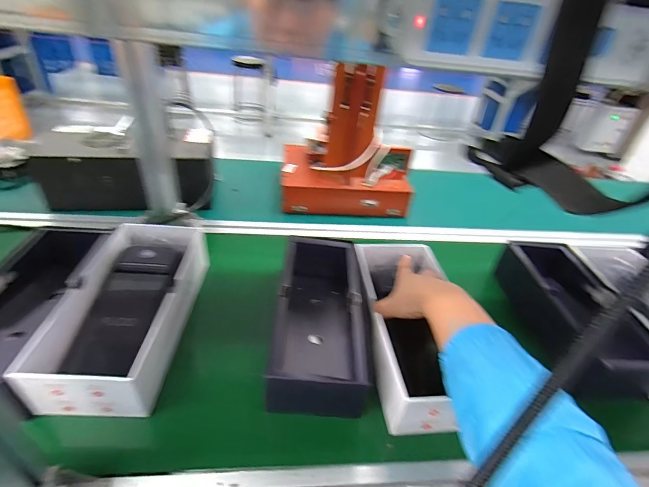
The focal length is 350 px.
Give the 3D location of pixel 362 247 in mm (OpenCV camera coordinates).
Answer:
(59, 6, 552)

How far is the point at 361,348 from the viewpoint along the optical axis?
0.426m

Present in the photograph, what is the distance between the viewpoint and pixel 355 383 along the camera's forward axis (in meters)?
0.405

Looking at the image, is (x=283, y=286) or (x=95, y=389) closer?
(x=95, y=389)

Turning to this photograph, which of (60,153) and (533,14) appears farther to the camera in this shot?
(60,153)

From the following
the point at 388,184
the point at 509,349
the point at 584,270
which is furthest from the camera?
the point at 388,184

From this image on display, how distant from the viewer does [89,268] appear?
46.6 centimetres

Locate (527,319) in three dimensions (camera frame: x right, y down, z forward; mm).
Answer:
(322, 120, 563)

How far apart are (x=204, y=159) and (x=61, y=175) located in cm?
24.8

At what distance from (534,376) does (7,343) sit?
0.549 metres

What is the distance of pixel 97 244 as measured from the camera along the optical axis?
19.64 inches

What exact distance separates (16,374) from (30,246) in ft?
0.754

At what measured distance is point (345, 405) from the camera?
400 millimetres

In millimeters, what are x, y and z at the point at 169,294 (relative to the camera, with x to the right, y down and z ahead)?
(-190, 63, 434)

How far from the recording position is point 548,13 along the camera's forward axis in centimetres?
24.3

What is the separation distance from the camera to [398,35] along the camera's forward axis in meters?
0.261

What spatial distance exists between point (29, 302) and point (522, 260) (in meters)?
0.731

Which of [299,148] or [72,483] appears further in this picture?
[299,148]

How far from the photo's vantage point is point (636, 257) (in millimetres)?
606

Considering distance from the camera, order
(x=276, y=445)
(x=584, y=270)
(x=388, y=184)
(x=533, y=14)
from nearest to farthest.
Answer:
1. (x=533, y=14)
2. (x=276, y=445)
3. (x=584, y=270)
4. (x=388, y=184)

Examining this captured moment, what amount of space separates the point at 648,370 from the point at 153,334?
599mm

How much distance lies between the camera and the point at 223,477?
13.86 inches

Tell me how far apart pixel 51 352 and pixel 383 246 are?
1.442 ft
